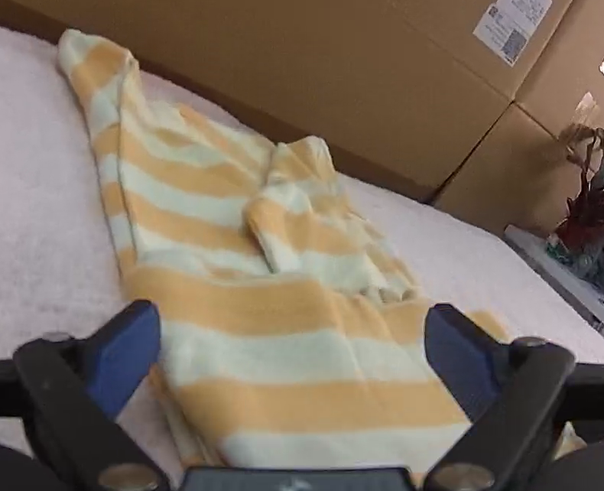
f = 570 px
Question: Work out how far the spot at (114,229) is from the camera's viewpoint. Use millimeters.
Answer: Close to 237 mm.

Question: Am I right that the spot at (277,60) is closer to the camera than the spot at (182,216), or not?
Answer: no

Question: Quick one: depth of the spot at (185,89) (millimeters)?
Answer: Somewhere near 450 mm.

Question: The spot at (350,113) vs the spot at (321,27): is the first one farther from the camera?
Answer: yes

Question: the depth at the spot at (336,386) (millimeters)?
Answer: The camera is 195 mm from the spot at (336,386).

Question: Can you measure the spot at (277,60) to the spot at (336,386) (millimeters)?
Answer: Estimated: 356 mm.

